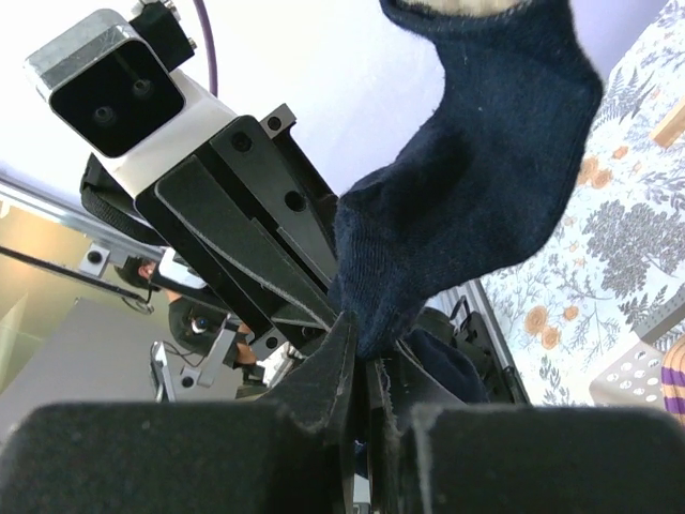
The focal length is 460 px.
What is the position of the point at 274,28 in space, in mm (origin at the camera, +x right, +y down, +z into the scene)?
(-99, -338, 691)

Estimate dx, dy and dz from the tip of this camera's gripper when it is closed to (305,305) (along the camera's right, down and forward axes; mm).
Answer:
(-20, -2, 22)

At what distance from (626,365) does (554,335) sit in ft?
0.597

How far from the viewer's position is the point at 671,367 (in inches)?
13.13

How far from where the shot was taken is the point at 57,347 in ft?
6.986

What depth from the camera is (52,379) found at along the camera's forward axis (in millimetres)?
2045

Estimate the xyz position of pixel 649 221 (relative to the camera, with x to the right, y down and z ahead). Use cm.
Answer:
(33.8, -4.0, 48.9)

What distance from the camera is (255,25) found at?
0.689 metres

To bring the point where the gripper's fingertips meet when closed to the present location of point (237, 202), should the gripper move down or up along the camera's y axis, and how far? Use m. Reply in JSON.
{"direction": "up", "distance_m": 0.042}

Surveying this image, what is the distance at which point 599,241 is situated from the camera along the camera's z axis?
541 millimetres

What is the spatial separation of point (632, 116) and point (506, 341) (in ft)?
1.107

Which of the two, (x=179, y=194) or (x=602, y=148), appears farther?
(x=602, y=148)

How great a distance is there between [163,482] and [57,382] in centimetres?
240.8

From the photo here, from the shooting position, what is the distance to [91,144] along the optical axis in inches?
7.35

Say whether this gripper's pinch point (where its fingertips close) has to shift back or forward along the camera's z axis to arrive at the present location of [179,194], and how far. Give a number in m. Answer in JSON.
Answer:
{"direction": "forward", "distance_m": 0.036}

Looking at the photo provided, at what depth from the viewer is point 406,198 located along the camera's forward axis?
11.4 centimetres

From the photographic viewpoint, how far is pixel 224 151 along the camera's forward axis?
188mm

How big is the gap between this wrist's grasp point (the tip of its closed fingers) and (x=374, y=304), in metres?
0.034

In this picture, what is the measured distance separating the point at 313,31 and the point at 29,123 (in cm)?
48.5

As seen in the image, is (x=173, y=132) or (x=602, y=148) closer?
(x=173, y=132)

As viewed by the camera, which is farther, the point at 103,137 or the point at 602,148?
the point at 602,148

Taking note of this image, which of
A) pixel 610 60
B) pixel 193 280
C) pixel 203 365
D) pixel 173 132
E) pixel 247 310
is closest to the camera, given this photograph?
pixel 173 132

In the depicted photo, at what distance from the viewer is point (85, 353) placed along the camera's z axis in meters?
2.140

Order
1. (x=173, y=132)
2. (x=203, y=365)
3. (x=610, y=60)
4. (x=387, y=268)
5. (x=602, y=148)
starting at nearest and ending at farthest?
(x=387, y=268) < (x=173, y=132) < (x=602, y=148) < (x=610, y=60) < (x=203, y=365)

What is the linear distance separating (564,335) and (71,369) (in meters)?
2.167

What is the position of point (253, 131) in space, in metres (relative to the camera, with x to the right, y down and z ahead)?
(-0.036, -0.051, 0.191)

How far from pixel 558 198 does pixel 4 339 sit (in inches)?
114.66
